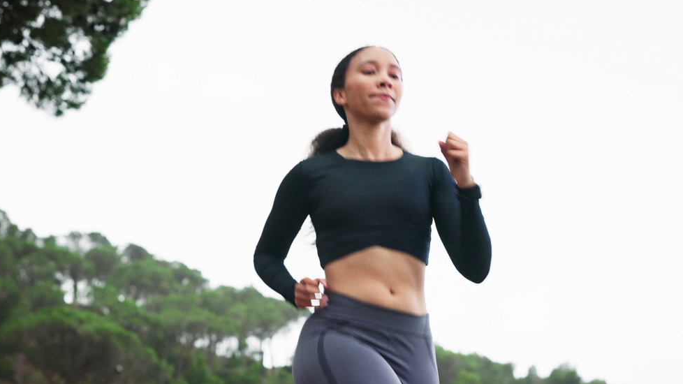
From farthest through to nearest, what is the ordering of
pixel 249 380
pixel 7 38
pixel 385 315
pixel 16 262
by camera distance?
pixel 16 262, pixel 249 380, pixel 7 38, pixel 385 315

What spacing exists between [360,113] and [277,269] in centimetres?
55

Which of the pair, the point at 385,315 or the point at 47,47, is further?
the point at 47,47

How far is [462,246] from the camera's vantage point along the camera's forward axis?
251 centimetres

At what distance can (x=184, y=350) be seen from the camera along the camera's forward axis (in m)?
45.8

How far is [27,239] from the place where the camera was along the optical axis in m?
67.9

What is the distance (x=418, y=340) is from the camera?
2426 mm

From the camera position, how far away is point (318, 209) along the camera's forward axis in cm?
259

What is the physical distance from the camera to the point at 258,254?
8.89ft

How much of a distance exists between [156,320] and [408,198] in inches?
1730

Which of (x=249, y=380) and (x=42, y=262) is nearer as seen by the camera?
(x=249, y=380)

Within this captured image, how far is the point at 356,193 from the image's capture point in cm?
252

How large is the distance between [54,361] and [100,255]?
33395 millimetres

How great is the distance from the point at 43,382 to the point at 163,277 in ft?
70.8

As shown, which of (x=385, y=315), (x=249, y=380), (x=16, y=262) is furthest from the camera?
(x=16, y=262)

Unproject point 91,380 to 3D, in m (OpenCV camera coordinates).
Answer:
(-10.47, 7.92, 35.18)

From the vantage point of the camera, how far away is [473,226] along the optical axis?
2.46 meters

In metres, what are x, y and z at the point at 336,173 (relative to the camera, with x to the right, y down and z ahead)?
(-0.02, -0.06, 2.60)

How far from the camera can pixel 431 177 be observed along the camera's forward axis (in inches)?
103

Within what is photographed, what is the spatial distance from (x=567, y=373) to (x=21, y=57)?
45.4m

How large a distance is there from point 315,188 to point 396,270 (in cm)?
37

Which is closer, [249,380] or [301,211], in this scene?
[301,211]

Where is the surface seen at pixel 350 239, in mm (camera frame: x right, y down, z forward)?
(27, 137, 2476)
